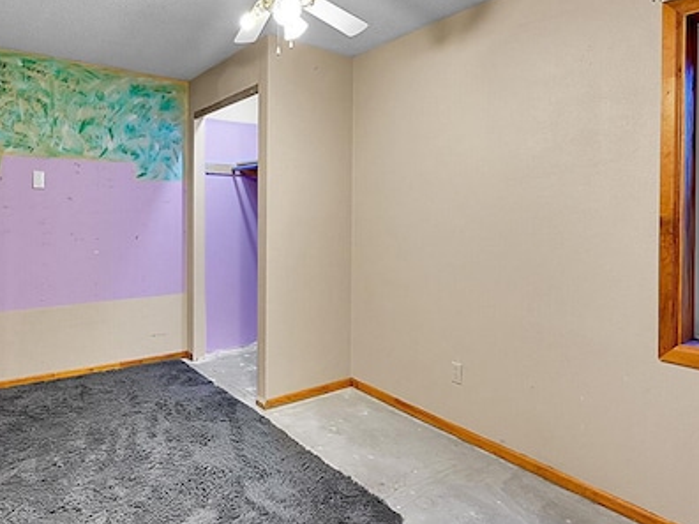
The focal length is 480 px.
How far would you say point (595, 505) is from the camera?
88.1 inches

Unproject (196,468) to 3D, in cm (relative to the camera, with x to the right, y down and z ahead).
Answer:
(-73, 95, 223)

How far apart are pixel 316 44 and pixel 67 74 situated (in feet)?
5.76

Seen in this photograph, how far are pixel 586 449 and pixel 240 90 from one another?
2667 millimetres

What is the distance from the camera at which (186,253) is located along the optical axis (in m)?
3.72

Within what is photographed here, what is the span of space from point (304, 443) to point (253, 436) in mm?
277

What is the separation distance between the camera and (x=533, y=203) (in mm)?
2364

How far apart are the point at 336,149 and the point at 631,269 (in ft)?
5.86

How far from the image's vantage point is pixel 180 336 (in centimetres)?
377

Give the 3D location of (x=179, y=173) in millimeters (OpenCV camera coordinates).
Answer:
(-1386, -716, 3609)

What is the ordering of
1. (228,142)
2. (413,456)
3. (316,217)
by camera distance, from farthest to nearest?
(228,142), (316,217), (413,456)

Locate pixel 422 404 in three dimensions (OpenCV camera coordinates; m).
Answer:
(0.39, 0.81, 2.95)

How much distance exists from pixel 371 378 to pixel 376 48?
2151 millimetres

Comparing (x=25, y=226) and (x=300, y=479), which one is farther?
(x=25, y=226)

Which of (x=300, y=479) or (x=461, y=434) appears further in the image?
(x=461, y=434)

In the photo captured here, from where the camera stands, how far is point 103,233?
10.8 feet

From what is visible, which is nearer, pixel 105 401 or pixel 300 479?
pixel 300 479

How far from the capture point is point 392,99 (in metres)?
2.95

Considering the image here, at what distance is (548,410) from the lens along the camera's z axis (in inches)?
94.2

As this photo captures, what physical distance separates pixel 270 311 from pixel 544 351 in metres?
1.47

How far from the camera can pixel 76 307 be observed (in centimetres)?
321

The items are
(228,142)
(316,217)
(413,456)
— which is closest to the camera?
(413,456)

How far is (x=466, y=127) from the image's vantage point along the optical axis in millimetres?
2584
